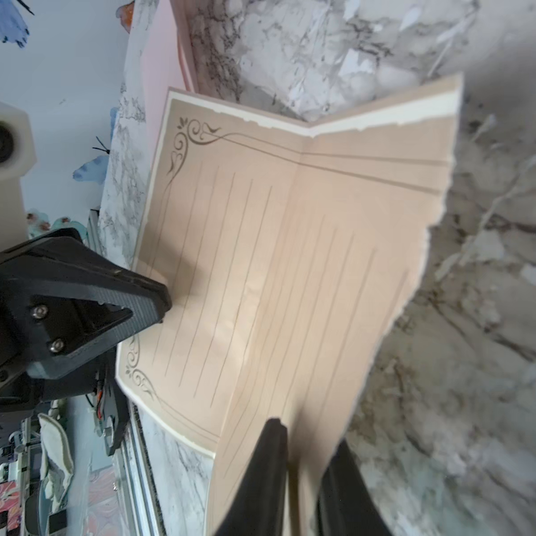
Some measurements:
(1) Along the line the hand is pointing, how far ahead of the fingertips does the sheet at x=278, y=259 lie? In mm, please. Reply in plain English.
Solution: Along the tool axis, the sheet at x=278, y=259 sits beyond the tool tip by 59 mm.
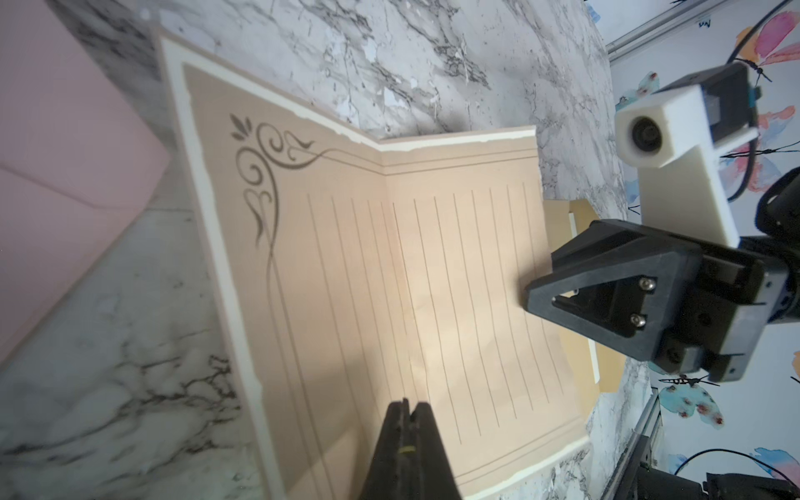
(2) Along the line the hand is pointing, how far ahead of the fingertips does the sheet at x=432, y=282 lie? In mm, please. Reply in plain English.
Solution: Along the tool axis, the sheet at x=432, y=282 sits beyond the tool tip by 60 mm.
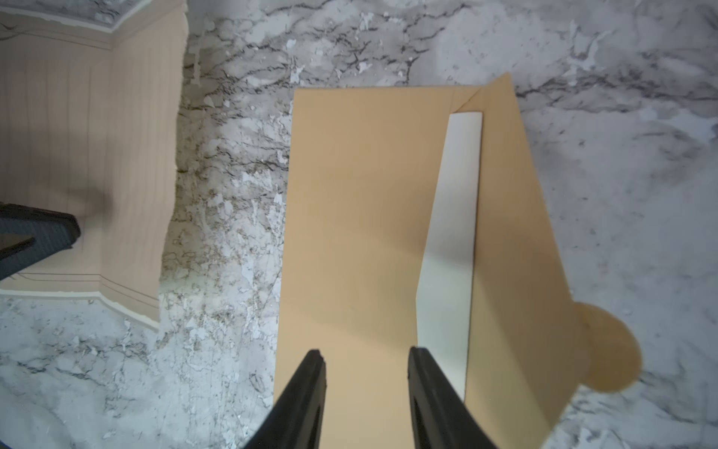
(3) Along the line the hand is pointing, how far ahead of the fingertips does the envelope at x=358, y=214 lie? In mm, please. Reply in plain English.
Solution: Along the tool axis, the envelope at x=358, y=214 sits beyond the tool tip by 66 mm.
